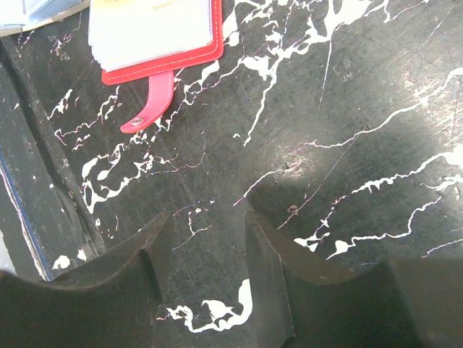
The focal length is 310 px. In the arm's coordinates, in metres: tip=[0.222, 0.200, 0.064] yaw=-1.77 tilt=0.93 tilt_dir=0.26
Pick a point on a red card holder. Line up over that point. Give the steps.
Red card holder: at (157, 69)
Going straight down, the gripper lands at: (251, 202)
Gap right in the image: about -0.065 m
Gap up in the image: about 0.088 m
Image right, in the arm's axes = (cos(yaw), sin(yaw)) = (cos(-1.77), sin(-1.77)) = (-0.198, -0.980)
Image up, in the arm's axes = (-sin(yaw), cos(yaw)) = (0.980, -0.198)
Move = gap right * image right + gap up * image up = -0.065 * (-0.198, -0.980) + 0.088 * (0.980, -0.198) = (0.099, 0.046) m
Target = tip + move = (0.222, 0.200) + (0.099, 0.046) = (0.321, 0.246) m
Distance to move = sqrt(0.099^2 + 0.046^2) = 0.109 m
Lined up before moving (within 0.02 m)? 0.109 >= 0.02, so no
